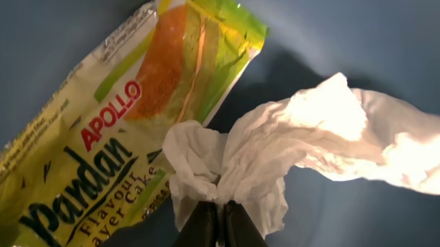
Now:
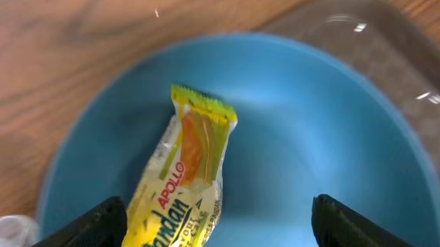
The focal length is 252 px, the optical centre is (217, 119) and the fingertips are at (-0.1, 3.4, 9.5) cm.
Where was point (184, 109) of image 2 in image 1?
out of view
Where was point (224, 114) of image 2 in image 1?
[245, 32]
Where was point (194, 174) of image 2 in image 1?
[156, 108]
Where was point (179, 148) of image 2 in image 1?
[140, 58]
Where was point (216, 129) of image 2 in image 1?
[223, 51]
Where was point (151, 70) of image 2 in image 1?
out of view
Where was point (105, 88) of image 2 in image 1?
out of view
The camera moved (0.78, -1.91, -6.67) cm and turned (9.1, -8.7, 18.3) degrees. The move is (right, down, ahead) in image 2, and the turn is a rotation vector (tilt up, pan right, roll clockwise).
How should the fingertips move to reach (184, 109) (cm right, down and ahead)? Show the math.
Same point in image 1: out of view, so can't triangulate
Depth by eye ≈ 17.0 cm
Right of the camera = (x - centre x) × depth / focal length = (184 - 217) × 17.0 / 252 = -2.2 cm
Down from the camera = (y - centre y) × depth / focal length = (109 - 119) × 17.0 / 252 = -0.7 cm
From the fingertips = (right, down, depth) - fingertips = (-2.2, -0.7, 17.0) - (-0.1, 3.4, 9.5) = (-2.1, -4.1, 7.5) cm
Between the fingers? no
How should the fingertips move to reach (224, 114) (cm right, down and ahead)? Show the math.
Same point in image 1: (245, 32)
Lens distortion: small
Without the rotation = (245, 32) rotated by (-9.1, 8.7, -18.3) degrees = (260, 63)
Parallax in y = 63 - 114 = -51 px
Pixels from centre = 63 - 119 = -56 px
Depth = (focal length × move down - pixels from centre × move ahead) / parallax = (252 × (-1.91) - (-56) × (-6.67)) / (-51) = (-481.32 - 373.52) / (-51) = -854.84 / (-51) = 16.8 cm
Right of the camera = (x - centre x) × depth / focal length = (224 - 217) × 16.8 / 252 = 0.5 cm
Down from the camera = (y - centre y) × depth / focal length = (114 - 119) × 16.8 / 252 = -0.3 cm
From the fingertips = (right, down, depth) - fingertips = (0.5, -0.3, 16.8) - (-0.1, 3.4, 9.5) = (0.6, -3.7, 7.3) cm
Between the fingers? no
